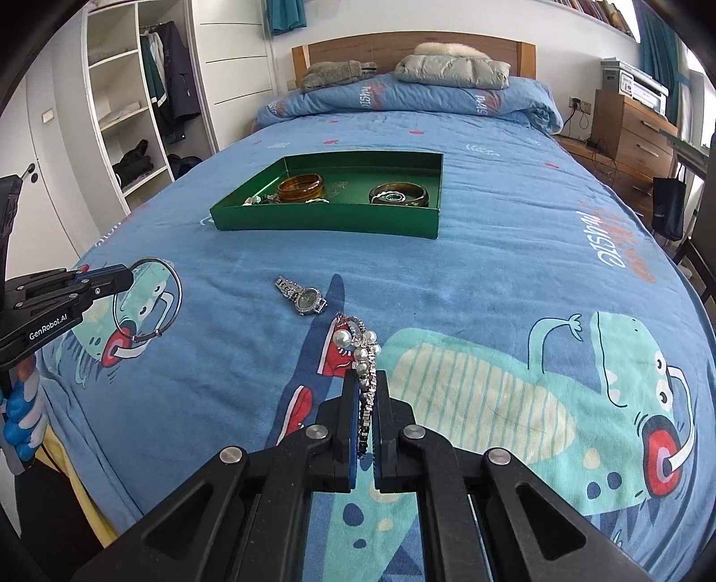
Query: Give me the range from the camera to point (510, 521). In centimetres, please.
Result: Its depth is about 3.8 cm.
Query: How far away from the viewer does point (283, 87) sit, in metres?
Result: Depth: 1.527 m.
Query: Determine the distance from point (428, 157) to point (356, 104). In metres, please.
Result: Best guess: 1.009 m.
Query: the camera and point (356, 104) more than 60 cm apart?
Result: Yes
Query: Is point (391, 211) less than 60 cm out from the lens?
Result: Yes
